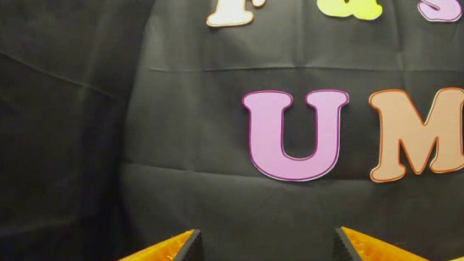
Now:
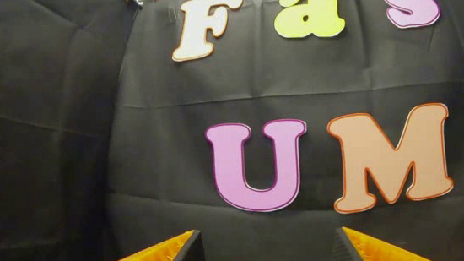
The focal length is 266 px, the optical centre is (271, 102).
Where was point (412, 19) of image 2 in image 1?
[439, 15]
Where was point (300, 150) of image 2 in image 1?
[342, 120]
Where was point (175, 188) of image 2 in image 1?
[204, 156]
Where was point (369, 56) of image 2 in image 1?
[401, 41]
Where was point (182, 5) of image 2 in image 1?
out of view
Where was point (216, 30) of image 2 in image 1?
[256, 1]
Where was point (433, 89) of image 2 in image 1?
[454, 75]
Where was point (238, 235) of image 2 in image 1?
[273, 204]
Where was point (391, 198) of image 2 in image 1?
[418, 169]
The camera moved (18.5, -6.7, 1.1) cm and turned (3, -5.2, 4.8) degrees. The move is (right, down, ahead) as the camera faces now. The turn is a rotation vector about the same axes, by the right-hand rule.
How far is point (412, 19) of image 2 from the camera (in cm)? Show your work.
In image 1: (439, 15)
Lens distortion: too large to triangulate
Depth ~ 69.4 cm
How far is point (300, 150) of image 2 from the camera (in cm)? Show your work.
In image 1: (342, 120)
Lens distortion: too large to triangulate
Depth ~ 68.3 cm
